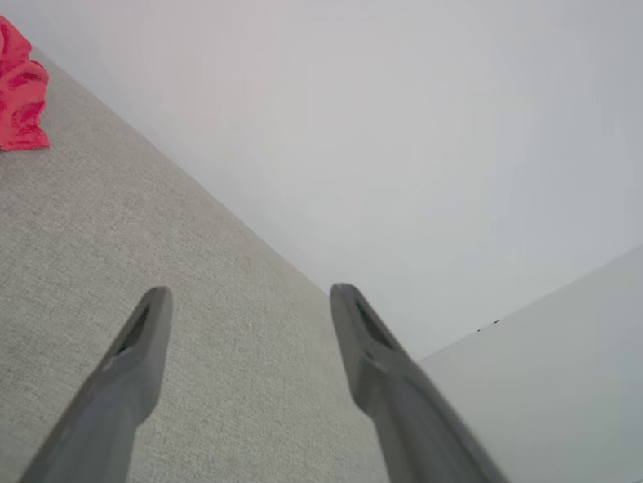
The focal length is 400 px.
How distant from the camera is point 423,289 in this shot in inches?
28.90

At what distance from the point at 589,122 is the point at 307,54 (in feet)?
1.297

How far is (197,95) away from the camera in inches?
19.21

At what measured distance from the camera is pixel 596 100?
0.575 m

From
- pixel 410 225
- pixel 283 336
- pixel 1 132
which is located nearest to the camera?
pixel 1 132

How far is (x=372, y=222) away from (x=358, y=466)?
384 mm

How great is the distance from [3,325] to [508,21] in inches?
22.58

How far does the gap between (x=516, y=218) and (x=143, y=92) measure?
0.573 metres

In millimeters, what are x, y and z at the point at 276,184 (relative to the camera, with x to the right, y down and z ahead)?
(-66, -82, 576)

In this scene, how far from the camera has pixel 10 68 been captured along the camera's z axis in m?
0.214

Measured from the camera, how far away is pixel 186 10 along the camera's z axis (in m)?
0.430

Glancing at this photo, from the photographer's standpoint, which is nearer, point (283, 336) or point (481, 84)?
point (283, 336)

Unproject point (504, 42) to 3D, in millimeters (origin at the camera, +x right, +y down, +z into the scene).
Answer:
(215, -237, 509)

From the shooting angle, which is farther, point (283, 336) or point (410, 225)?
point (410, 225)

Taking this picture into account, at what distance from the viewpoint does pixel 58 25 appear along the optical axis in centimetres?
41.7

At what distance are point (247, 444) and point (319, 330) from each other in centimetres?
16.4

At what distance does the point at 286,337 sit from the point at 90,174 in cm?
20.1

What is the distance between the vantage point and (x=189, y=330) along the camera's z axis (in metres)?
0.256

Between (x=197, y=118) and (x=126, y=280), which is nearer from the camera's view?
(x=126, y=280)

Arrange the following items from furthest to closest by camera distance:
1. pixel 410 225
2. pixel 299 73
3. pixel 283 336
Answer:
pixel 410 225, pixel 299 73, pixel 283 336

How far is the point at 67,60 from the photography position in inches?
17.35

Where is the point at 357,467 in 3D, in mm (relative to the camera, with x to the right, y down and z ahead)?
(26, 169, 308)

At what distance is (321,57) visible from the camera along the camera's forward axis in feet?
1.587
